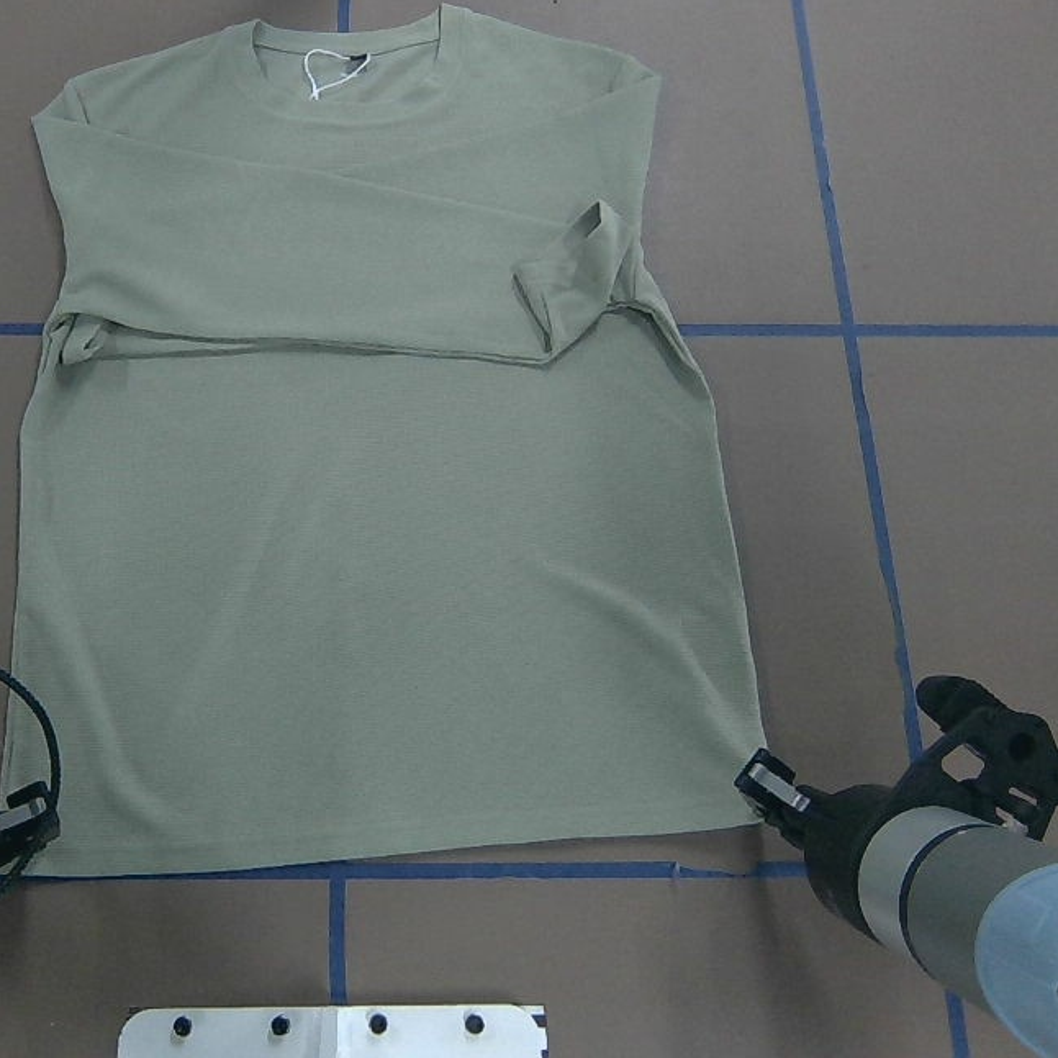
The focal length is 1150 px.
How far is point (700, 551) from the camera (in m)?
0.83
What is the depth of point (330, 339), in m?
0.89
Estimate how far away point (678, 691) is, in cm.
78.9
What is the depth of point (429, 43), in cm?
99.4
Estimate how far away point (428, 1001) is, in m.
0.73
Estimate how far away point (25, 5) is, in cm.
101.5
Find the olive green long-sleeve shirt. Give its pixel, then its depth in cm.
(444, 554), 83.5 cm
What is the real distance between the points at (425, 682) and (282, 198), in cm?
40.6
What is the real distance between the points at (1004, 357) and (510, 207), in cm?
40.4
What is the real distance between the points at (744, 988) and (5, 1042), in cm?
46.9
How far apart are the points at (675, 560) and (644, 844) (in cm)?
19.9
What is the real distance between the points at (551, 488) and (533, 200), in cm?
24.9
